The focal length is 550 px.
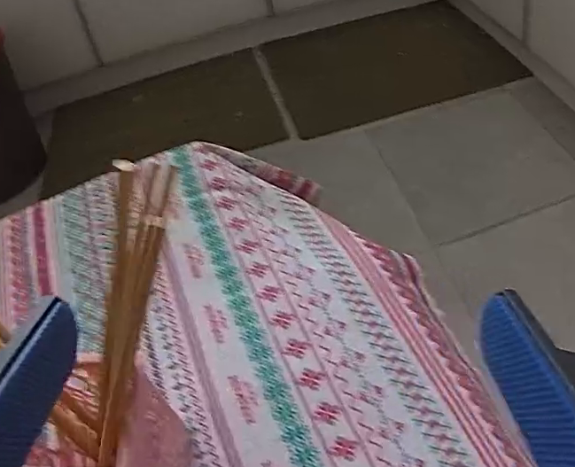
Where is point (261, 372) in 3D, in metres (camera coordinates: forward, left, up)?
(0.375, 0.018, -0.098)

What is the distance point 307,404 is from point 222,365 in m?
0.070

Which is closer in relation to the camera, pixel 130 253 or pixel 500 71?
pixel 130 253

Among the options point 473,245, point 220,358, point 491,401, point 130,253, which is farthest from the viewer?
point 473,245

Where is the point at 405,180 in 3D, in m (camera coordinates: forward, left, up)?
(0.846, -0.185, 0.081)

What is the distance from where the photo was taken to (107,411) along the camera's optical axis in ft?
0.863

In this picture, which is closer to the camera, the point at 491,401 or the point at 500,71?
the point at 491,401

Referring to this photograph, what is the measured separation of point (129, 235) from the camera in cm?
23.4

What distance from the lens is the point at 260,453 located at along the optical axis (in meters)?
0.334

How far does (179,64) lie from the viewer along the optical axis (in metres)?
1.179

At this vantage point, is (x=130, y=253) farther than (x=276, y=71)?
No

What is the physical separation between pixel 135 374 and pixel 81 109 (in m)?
1.042

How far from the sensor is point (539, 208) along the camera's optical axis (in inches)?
29.53

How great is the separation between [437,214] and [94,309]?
0.525m

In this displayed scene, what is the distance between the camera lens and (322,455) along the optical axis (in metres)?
0.326

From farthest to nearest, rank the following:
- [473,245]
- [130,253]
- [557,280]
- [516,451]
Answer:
1. [473,245]
2. [557,280]
3. [516,451]
4. [130,253]

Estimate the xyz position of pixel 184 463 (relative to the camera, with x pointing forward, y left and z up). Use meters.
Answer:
(0.325, 0.064, -0.148)

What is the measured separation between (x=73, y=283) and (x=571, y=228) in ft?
2.131

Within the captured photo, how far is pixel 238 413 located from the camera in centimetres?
35.6

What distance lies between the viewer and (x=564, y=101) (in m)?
0.894

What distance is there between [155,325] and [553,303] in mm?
496

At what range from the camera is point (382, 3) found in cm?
117.5

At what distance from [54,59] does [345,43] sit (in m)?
0.652
